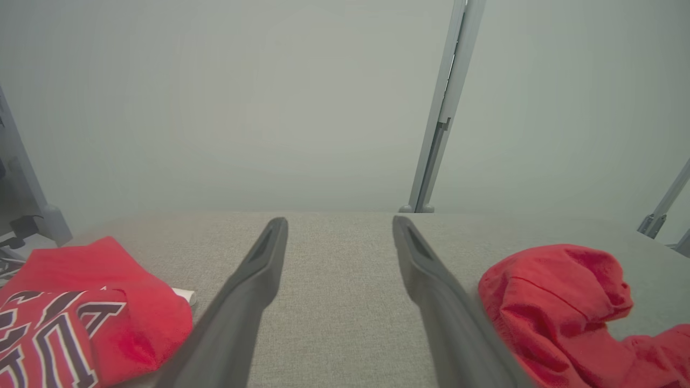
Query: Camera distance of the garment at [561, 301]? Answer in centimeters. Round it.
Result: 19cm
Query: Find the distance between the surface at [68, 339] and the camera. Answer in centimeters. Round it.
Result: 17cm
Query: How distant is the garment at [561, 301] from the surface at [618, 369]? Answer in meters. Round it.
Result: 0.08m
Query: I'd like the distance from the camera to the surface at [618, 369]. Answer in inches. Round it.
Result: 8in
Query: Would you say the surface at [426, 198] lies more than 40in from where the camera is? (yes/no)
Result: no
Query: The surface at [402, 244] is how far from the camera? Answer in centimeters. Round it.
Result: 9cm
